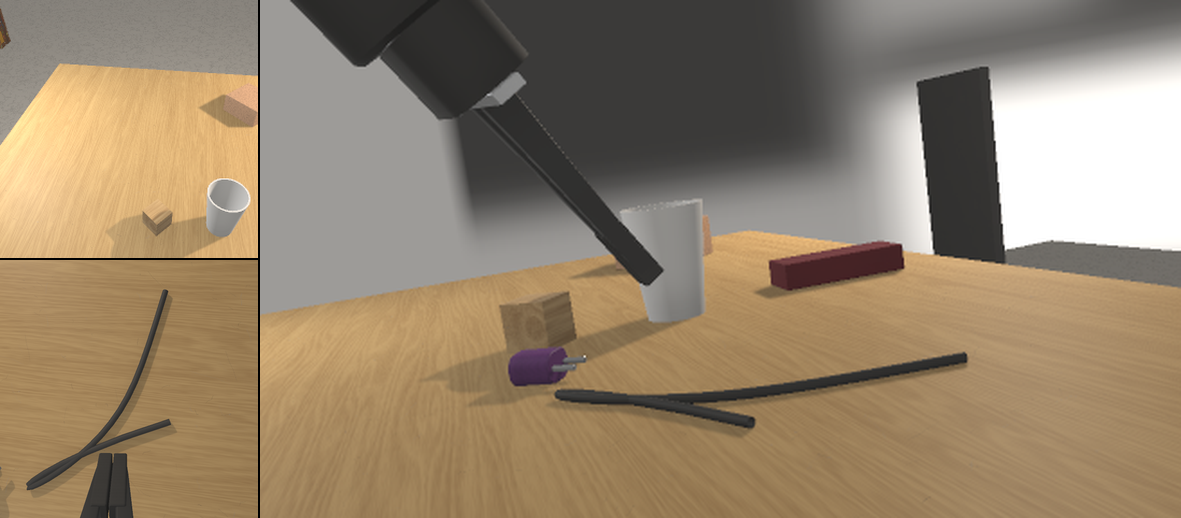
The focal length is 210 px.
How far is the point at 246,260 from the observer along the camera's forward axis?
0.789 ft

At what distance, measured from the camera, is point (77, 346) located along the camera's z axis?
0.239 metres

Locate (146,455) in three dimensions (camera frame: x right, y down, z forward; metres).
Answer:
(0.018, 0.066, 0.212)

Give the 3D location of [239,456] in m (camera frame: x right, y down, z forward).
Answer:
(0.106, 0.065, 0.205)

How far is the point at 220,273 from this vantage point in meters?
0.240

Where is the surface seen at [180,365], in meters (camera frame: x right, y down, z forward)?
(0.055, -0.025, 0.226)

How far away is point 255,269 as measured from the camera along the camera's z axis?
0.780 ft

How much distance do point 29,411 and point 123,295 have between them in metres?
0.166

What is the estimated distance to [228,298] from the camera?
0.769 feet

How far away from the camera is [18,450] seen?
224 millimetres

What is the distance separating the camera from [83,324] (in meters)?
0.243

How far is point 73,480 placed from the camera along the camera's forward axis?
21.4cm

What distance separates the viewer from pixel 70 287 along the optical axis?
0.831 ft
